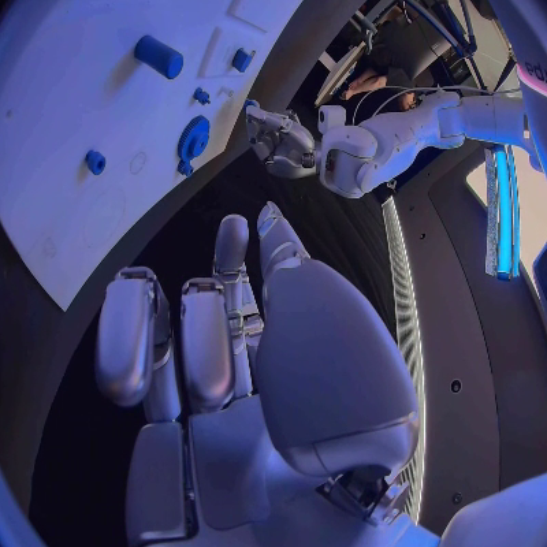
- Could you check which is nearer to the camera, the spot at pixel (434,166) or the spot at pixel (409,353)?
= spot at pixel (409,353)
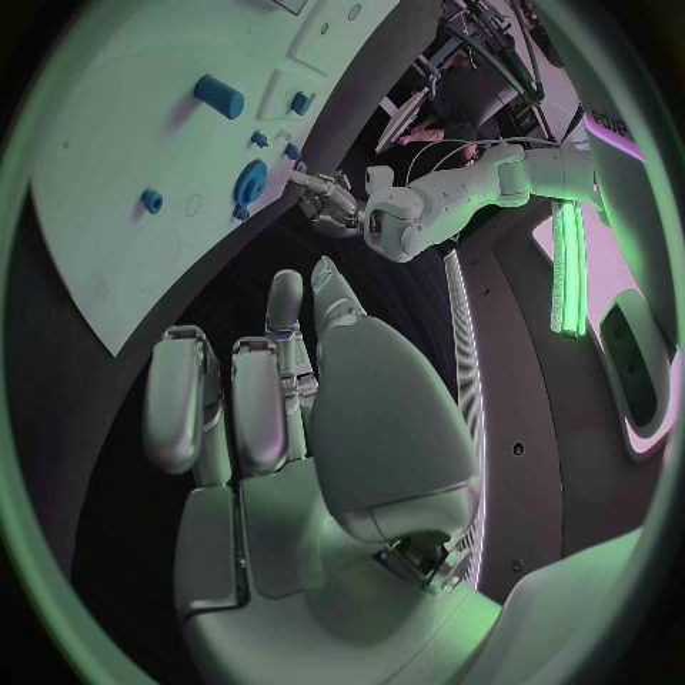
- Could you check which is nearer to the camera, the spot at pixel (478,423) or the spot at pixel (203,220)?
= spot at pixel (203,220)
